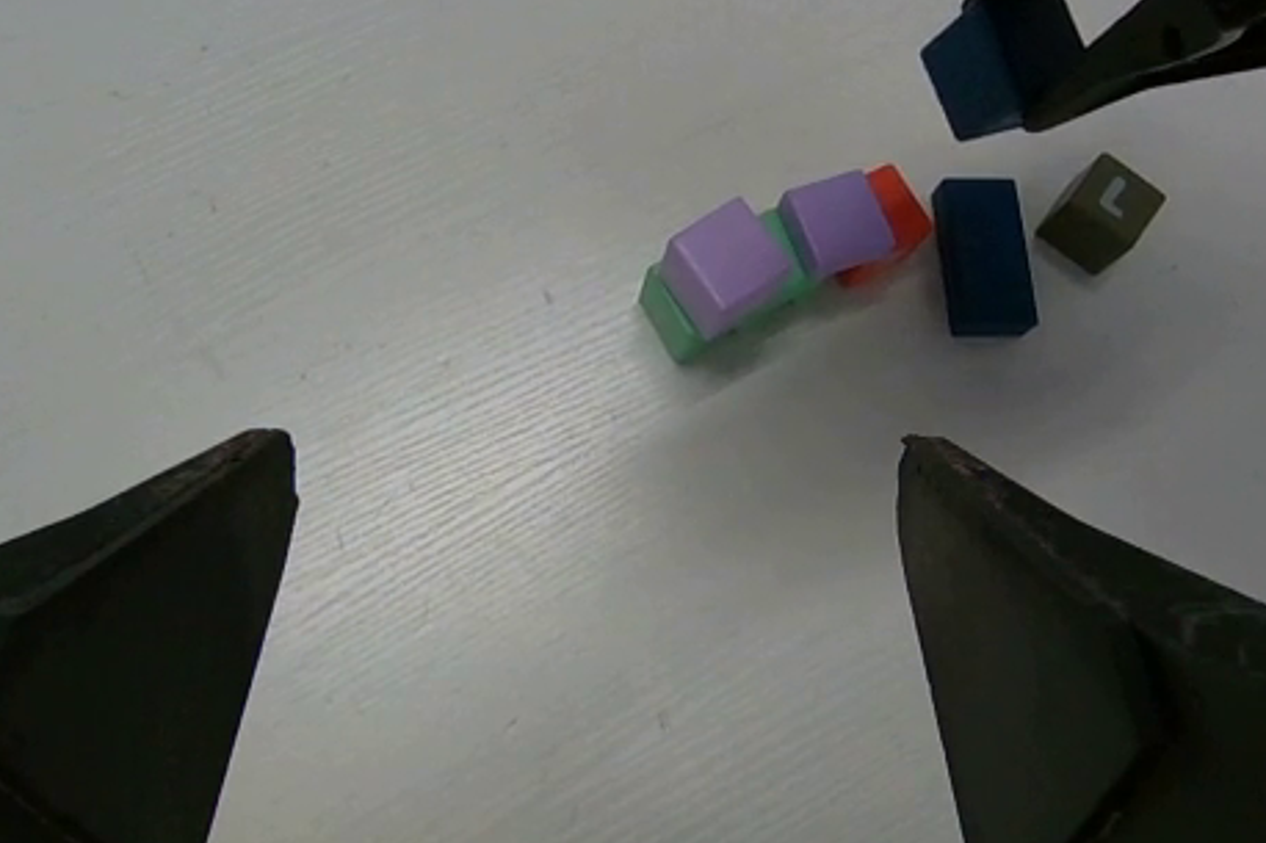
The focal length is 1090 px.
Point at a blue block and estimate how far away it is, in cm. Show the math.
Pixel: (985, 255)
Endpoints: (973, 182), (995, 335)
Apparent size = sqrt((995 - 973)^2 + (335 - 182)^2) = 155 px
Physical size ≈ 6.0 cm
Depth = focal length * physical size / apparent size = 1090 * 6.0 / 155 = 42.2 cm
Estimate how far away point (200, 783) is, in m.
0.119
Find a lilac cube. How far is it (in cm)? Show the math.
Pixel: (836, 222)
Endpoints: (818, 183), (856, 266)
Apparent size = sqrt((856 - 818)^2 + (266 - 183)^2) = 91 px
Physical size ≈ 3.1 cm
Depth = focal length * physical size / apparent size = 1090 * 3.1 / 91 = 37.1 cm
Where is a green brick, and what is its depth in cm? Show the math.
Pixel: (678, 333)
Endpoints: (644, 278), (692, 359)
Apparent size = sqrt((692 - 644)^2 + (359 - 278)^2) = 94 px
Physical size ≈ 3.3 cm
Depth = focal length * physical size / apparent size = 1090 * 3.3 / 94 = 38.3 cm
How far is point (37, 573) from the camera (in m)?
0.092
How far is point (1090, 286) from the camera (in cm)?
42.0
